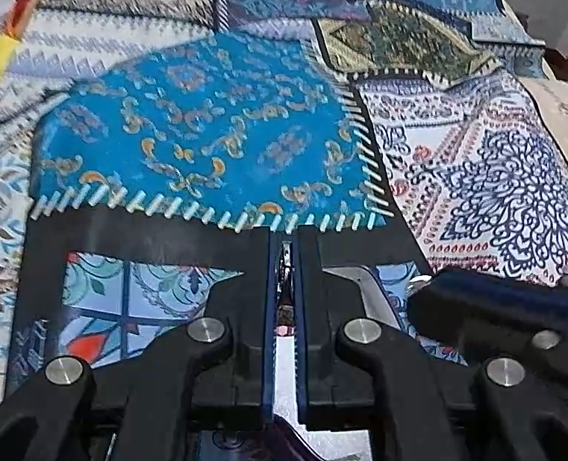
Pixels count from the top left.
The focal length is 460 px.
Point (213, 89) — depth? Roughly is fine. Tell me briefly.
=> Point (213, 89) lies at roughly 0.31 m from the camera.
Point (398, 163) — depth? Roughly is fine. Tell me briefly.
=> Point (398, 163) lies at roughly 0.32 m from the camera.
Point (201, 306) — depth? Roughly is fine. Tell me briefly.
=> Point (201, 306) lies at roughly 0.22 m from the camera.
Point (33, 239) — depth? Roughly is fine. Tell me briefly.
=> Point (33, 239) lies at roughly 0.22 m from the camera.
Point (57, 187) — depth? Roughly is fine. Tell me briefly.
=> Point (57, 187) lies at roughly 0.23 m from the camera.
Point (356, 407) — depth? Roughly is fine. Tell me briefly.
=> Point (356, 407) lies at roughly 0.07 m from the camera.
